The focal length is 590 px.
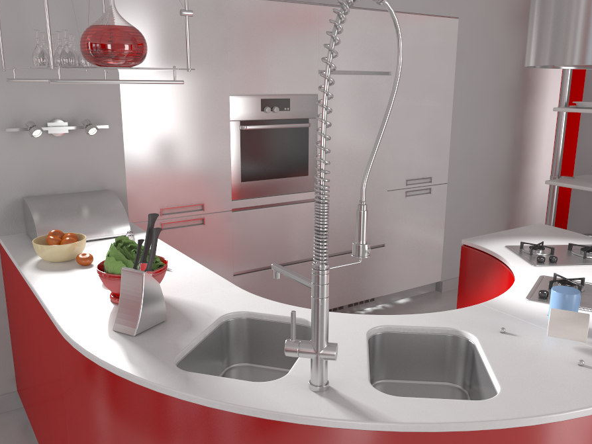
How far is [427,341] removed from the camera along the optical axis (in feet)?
5.77

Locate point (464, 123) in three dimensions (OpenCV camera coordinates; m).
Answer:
(1.25, -0.73, 4.34)

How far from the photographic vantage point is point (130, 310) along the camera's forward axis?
1707 mm

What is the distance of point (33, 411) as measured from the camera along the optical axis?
2.50m

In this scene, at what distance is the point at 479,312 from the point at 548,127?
3595 millimetres

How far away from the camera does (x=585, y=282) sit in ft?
7.00

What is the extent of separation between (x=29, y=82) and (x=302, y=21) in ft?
5.03

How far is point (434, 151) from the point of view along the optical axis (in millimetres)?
4222

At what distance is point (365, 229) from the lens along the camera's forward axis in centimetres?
137

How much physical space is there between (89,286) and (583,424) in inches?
63.2

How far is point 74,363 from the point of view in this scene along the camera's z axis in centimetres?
168

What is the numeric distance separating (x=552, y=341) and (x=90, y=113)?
228cm

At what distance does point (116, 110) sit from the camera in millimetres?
2930

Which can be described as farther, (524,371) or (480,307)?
(480,307)

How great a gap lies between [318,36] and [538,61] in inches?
68.5

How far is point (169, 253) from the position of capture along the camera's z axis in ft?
8.20

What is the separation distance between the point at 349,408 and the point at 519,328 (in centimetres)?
71

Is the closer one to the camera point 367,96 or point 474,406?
point 474,406

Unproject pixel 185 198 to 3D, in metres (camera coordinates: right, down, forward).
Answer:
(-0.60, -0.13, 3.23)

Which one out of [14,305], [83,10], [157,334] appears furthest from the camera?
[83,10]

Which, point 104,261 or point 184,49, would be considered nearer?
point 104,261

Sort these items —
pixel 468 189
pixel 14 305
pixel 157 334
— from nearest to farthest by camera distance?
pixel 157 334 → pixel 14 305 → pixel 468 189

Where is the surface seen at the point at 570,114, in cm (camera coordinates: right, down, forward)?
(229, -89, 486)
